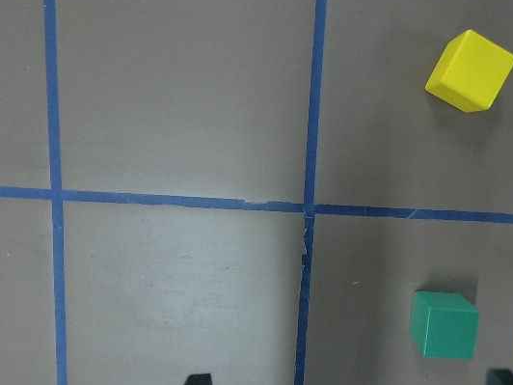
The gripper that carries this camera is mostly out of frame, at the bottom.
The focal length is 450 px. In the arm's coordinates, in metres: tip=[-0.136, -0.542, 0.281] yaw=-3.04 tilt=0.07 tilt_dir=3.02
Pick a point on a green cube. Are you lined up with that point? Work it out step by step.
Green cube: pixel (445, 319)
Going straight down, the gripper lands at: (306, 242)
Offset right in the picture ≈ 0.125 m
Offset up in the picture ≈ -0.069 m
Picture right, in the arm's axes = (cos(yaw), sin(yaw)) = (cos(-3.04), sin(-3.04)) = (-0.995, -0.101)
Picture up, in the arm's axes = (-sin(yaw), cos(yaw)) = (0.101, -0.995)
Move = offset right · picture right + offset up · picture up = 0.125 · (-0.995, -0.101) + (-0.069) · (0.101, -0.995) = (-0.131, 0.056) m
Target = tip + move = (-0.136, -0.542) + (-0.131, 0.056) = (-0.267, -0.486) m
Length of the move = √((-0.131)² + 0.056²) = 0.142 m
Lined up (within 0.02 m)? 0.142 ≥ 0.02, so no
